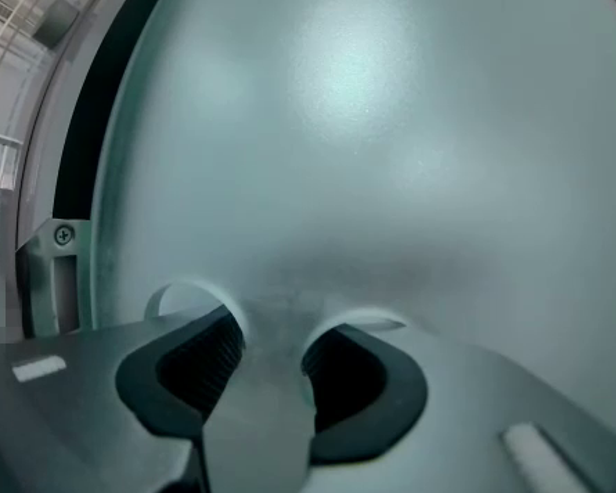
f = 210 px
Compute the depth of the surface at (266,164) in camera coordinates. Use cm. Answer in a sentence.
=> Looking through the camera, the surface at (266,164) is about 9.9 centimeters away.
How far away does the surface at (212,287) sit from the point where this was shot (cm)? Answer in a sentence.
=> The surface at (212,287) is at a depth of 11.2 centimeters.
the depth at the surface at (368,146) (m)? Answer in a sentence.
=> In this image, the depth of the surface at (368,146) is roughly 0.097 meters.
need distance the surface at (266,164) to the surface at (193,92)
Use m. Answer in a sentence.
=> As the crow flies, the surface at (266,164) to the surface at (193,92) is 0.066 meters.
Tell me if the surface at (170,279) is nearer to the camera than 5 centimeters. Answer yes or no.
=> No
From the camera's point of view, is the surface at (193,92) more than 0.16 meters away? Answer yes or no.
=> No
